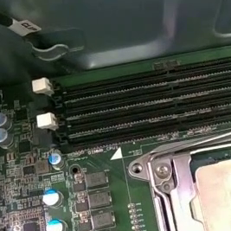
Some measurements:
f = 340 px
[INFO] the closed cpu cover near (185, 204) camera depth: 164 mm.
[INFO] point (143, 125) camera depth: 185 mm.
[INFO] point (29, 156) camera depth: 186 mm.
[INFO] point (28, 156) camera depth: 187 mm.
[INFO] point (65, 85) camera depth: 200 mm.
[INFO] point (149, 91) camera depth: 192 mm.
